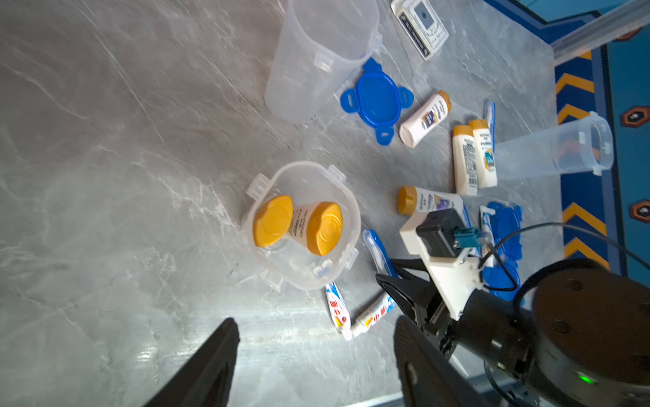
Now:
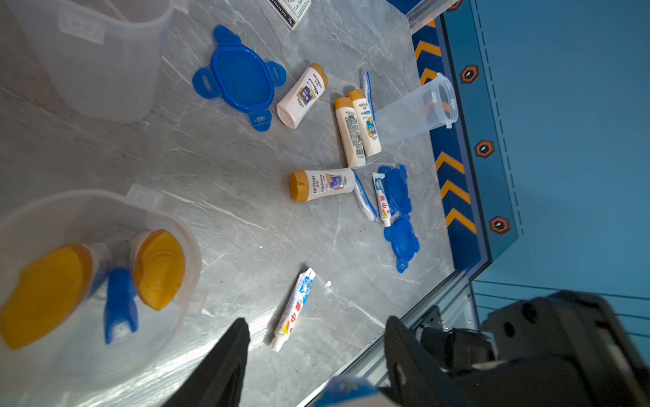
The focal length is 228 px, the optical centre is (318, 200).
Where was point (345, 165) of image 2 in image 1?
[453, 191]
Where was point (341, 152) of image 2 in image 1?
[450, 177]
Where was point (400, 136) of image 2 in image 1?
[520, 175]
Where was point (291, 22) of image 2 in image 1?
[427, 53]
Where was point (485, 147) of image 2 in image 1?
[647, 209]
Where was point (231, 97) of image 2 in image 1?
[365, 113]
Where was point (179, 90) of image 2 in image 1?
[330, 104]
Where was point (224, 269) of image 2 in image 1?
hidden
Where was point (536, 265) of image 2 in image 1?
out of view
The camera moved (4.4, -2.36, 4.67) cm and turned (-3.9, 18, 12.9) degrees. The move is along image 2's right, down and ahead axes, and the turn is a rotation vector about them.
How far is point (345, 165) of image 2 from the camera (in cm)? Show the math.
In image 1: (453, 191)
Lens distortion: small
With the camera's turn undone = (453, 191) rotated by (3.9, -18, -12.9) degrees = (364, 158)
Shift in x = 364 - 345 = 19 px
Pixels from centre = 364 - 318 = 46 px
Depth = (focal length × move right - pixels from centre × move ahead) / shift = (228 × 4.4 - 46 × 4.67) / 19 = (1003.2 - 214.82) / 19 = 788.38 / 19 = 41.5 cm
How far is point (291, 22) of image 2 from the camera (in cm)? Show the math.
In image 1: (427, 53)
Lens distortion: small, but non-square pixels can throw off triangulation
Estimated depth ≈ 36.5 cm
